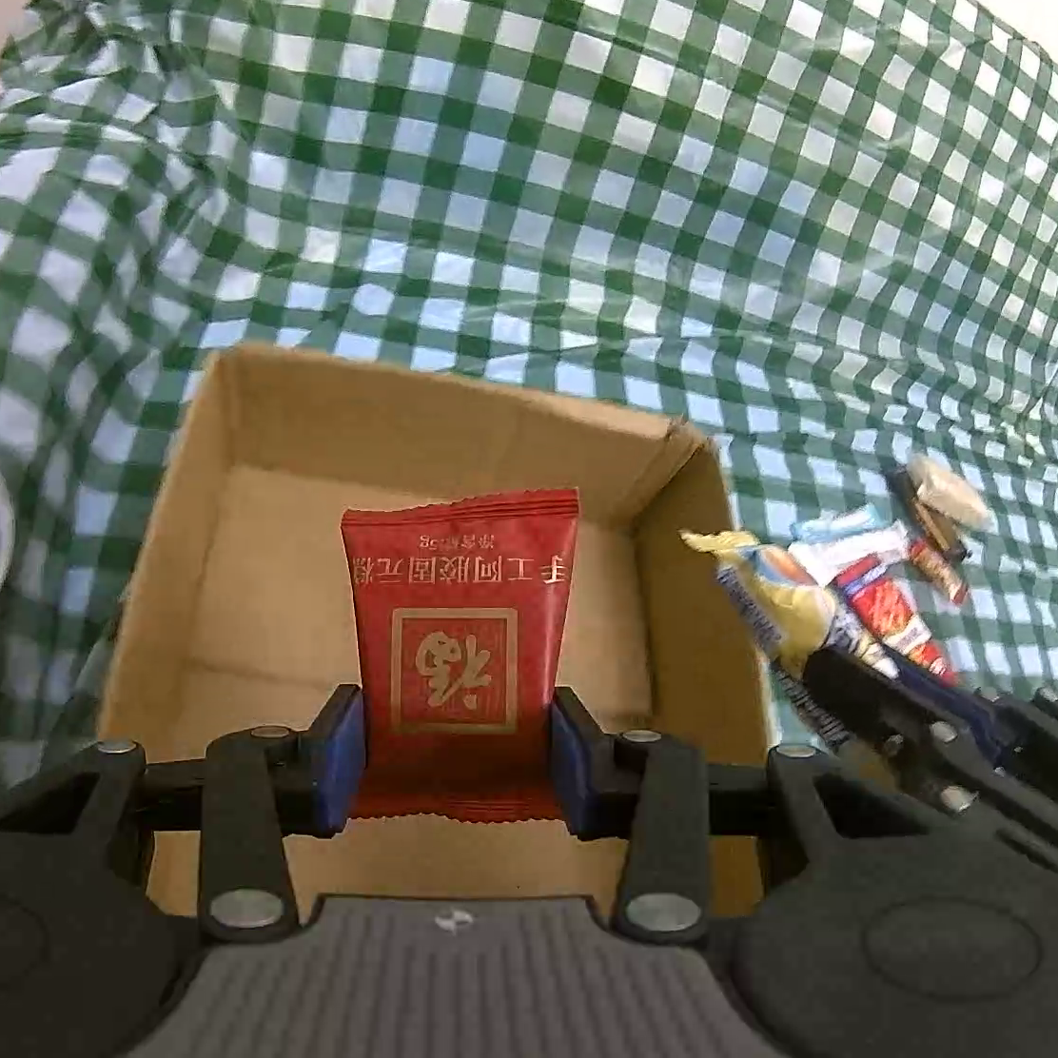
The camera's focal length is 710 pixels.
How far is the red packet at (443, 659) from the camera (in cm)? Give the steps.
Physical size ≈ 3.8 cm
Endpoints: (361, 663), (557, 654)
Apparent size = √((557 − 361)² + (663 − 654)²) = 196 px
Depth = focal length × physical size ÷ apparent size = 710 × 3.8 ÷ 196 = 13.8 cm
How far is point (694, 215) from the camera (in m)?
0.582
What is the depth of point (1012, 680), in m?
0.488
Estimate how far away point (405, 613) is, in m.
0.136
